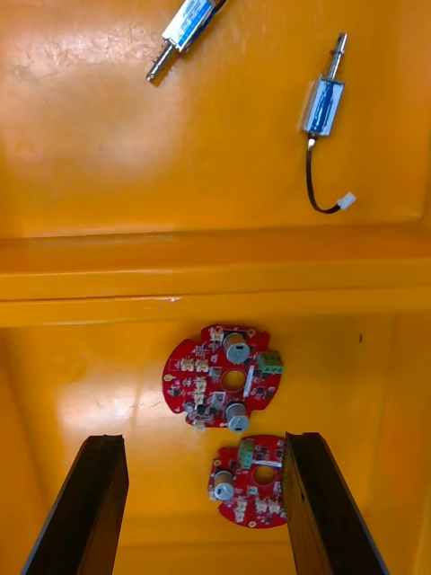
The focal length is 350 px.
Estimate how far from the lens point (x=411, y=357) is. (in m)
Its depth is about 0.248 m.

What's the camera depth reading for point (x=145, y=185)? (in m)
Approximately 0.230 m.

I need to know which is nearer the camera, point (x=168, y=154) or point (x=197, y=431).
Point (x=168, y=154) is nearer.

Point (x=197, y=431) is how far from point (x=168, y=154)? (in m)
0.219 m

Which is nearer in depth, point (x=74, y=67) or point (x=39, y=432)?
Point (x=74, y=67), by the look of it.

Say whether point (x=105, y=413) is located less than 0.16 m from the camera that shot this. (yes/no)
no

